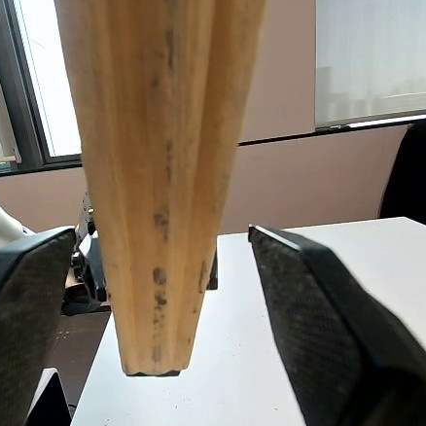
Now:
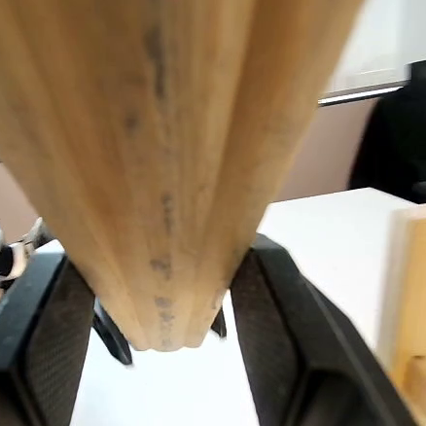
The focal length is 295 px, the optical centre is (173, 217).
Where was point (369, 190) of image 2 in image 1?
[402, 219]
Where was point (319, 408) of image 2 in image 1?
on the gripper
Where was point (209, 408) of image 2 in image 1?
out of view
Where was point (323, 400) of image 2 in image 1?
on the gripper
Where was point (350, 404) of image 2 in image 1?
on the gripper
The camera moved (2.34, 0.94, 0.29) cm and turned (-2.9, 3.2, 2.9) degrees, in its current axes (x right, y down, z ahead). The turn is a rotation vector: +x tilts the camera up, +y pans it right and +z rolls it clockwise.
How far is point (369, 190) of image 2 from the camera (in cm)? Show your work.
In image 1: (402, 219)
Lens distortion: small
Without the rotation = (402, 219) rotated by (2.9, -3.2, -2.9) degrees = (377, 194)
Parallax in x = 377 - 369 = 8 px, too small to triangulate
Estimated depth ≈ 79.0 cm
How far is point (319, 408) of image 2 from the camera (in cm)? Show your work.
In image 1: it moves with the camera, so can't triangulate
Estimated depth ≈ 5.5 cm
